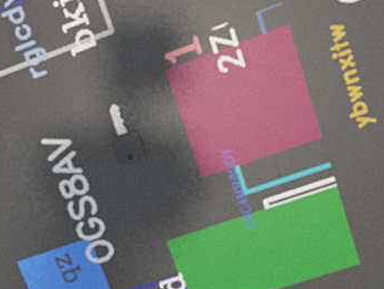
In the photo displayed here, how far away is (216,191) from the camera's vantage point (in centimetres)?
35.1

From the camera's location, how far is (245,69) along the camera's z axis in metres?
0.340

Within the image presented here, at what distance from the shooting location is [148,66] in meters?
0.338

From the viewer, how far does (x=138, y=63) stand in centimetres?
33.7

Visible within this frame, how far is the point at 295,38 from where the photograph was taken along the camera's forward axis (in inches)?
13.28

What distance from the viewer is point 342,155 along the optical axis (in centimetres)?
34.9

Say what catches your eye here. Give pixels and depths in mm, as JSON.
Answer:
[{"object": "key", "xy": [125, 141], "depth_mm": 341}]

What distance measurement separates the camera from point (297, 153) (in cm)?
34.8
